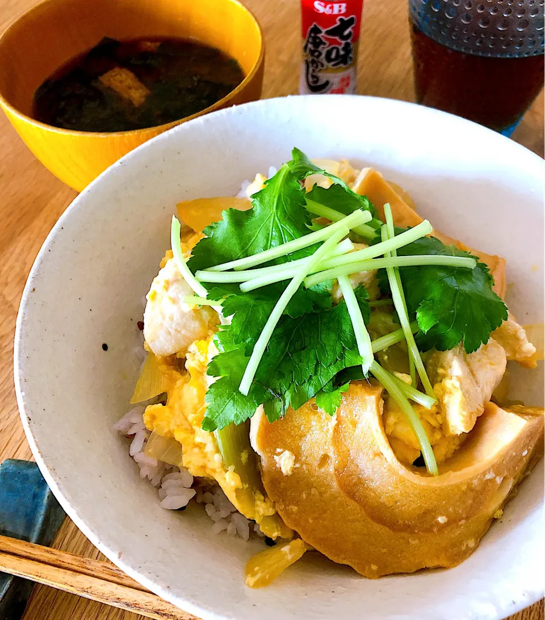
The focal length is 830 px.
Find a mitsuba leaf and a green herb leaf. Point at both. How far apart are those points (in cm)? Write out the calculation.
Mitsuba leaf: pixel (449, 298), depth ≈ 23.9 cm
Green herb leaf: pixel (281, 366), depth ≈ 23.4 cm
Offset across the image ≈ 5.2 cm
Depth offset = 23.9 - 23.4 = 0.5 cm
Straight-line distance = √(offset across the image² + depth offset²) = √(5.2² + 0.5²) = 5.2 cm
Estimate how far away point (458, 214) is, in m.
0.30
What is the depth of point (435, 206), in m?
0.30
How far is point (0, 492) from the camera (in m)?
0.27
